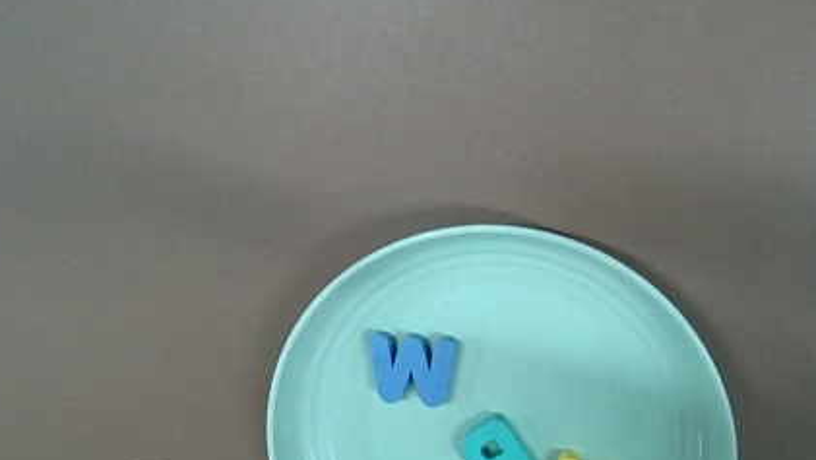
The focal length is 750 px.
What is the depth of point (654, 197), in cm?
31.3
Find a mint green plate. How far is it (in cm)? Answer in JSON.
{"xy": [574, 348], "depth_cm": 32.6}
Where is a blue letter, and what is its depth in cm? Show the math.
Position in the image: (409, 363)
Endpoints: (375, 367), (452, 372)
Size in the image = √((452 − 375)² + (372 − 367)²) = 77 px
Real size ≈ 3.5 cm
Distance = focal length × real size ÷ size in the image = 750 × 3.5 ÷ 77 = 34.1 cm
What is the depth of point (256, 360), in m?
0.359
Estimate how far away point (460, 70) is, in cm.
31.7
